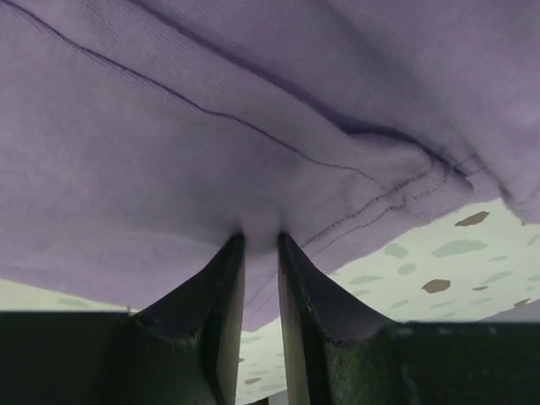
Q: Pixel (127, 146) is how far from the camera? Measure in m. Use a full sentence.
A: The range from the camera to pixel (127, 146) is 0.100 m.
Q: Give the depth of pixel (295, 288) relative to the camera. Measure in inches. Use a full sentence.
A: Pixel (295, 288) lies at roughly 3.7 in from the camera.
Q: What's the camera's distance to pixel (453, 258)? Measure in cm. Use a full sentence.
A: Pixel (453, 258) lies at roughly 18.8 cm from the camera.
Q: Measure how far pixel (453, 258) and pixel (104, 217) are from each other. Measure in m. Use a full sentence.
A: The vector from pixel (453, 258) to pixel (104, 217) has a length of 0.151 m.
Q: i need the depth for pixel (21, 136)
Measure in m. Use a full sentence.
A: From the lens, pixel (21, 136) is about 0.093 m away.
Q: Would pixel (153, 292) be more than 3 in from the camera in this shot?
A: Yep
